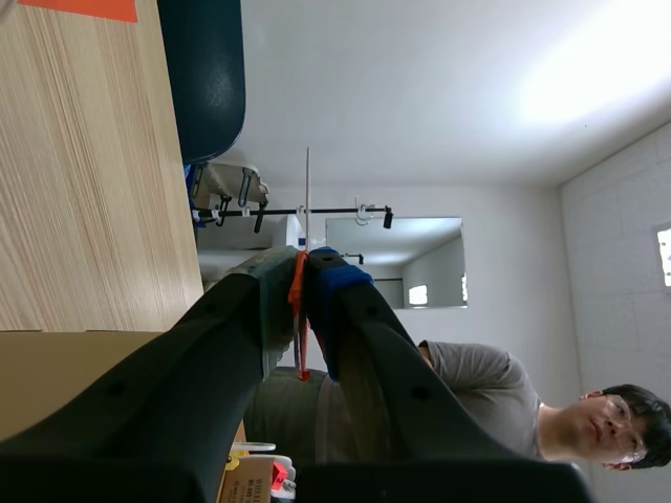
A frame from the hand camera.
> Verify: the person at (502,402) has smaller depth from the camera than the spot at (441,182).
Yes.
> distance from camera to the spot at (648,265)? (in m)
~1.997 meters.
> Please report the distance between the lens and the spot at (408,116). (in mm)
~1807 millimeters.
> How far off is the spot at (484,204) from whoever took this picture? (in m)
~2.670 meters.
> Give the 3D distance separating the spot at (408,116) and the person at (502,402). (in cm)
~128.1 centimeters.
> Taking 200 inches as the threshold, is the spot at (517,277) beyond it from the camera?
No.
